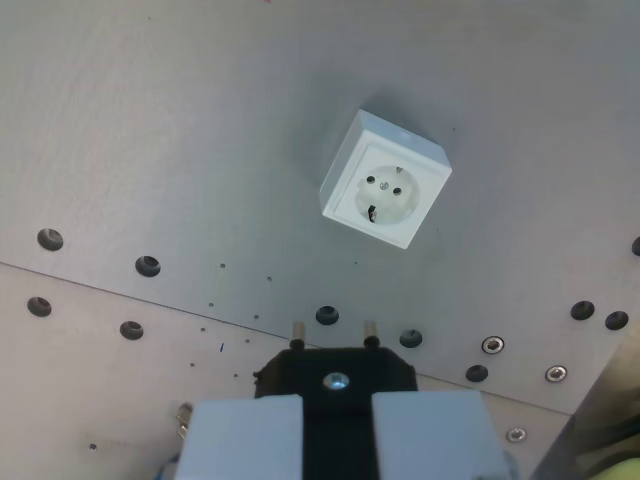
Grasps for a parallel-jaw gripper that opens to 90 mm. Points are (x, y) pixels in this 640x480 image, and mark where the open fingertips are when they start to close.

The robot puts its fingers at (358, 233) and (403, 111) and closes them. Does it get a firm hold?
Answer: Yes

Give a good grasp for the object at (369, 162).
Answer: [[324, 151], [439, 202]]

